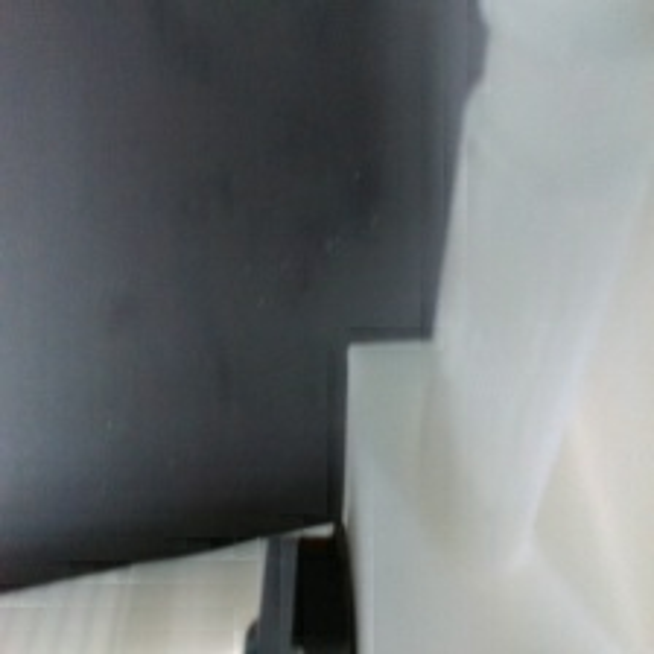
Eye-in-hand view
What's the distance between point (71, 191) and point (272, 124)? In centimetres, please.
6.2cm
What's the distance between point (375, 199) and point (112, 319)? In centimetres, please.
9.0cm
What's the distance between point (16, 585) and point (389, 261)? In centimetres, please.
15.9cm
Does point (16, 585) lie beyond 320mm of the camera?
no
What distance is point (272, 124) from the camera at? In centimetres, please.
14.3cm
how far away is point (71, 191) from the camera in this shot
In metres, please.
0.141m
